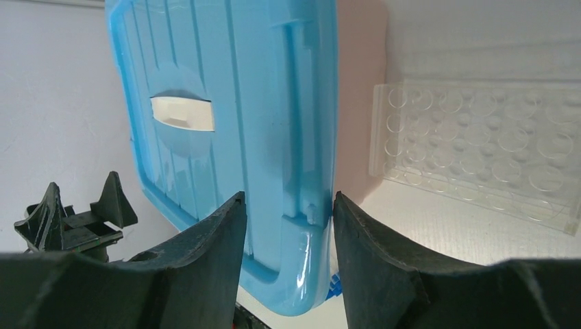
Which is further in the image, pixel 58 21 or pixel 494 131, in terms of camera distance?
pixel 58 21

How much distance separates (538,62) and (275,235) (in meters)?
0.19

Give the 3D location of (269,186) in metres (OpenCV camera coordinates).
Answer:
(-0.012, 0.011, 0.153)

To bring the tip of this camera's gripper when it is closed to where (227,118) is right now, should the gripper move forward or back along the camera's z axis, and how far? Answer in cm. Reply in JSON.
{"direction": "forward", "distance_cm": 2.2}

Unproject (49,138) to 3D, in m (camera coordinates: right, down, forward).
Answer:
(-0.575, -0.063, 0.690)

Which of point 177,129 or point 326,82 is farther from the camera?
point 177,129

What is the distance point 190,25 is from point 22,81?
0.73m

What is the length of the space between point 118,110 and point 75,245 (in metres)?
0.53

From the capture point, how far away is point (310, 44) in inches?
4.43

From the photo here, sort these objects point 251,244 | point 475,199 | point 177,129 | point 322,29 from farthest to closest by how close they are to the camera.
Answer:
point 177,129, point 475,199, point 251,244, point 322,29

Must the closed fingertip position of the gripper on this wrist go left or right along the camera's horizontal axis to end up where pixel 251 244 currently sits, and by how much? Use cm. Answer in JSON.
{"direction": "left", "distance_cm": 2.4}

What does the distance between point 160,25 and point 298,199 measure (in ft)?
0.57

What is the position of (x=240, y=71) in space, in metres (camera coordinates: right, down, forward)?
(-0.027, -0.048, 0.151)

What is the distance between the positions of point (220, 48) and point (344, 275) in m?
0.13

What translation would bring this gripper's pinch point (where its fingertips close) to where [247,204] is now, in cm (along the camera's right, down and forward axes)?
(-2.5, 0.7, 2.5)

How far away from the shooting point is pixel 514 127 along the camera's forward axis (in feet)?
0.62

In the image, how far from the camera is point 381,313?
71 mm

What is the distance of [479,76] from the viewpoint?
19.9 centimetres

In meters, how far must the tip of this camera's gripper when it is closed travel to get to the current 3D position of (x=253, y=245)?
0.05

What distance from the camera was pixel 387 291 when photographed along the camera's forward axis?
0.220 feet

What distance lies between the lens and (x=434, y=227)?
24.9cm

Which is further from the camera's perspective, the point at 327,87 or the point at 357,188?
the point at 357,188

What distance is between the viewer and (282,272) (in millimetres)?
153

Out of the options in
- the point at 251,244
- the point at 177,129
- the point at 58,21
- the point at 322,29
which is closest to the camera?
the point at 322,29

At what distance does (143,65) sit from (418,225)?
28.7 centimetres

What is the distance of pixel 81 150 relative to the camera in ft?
2.40

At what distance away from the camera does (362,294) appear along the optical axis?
0.295 ft
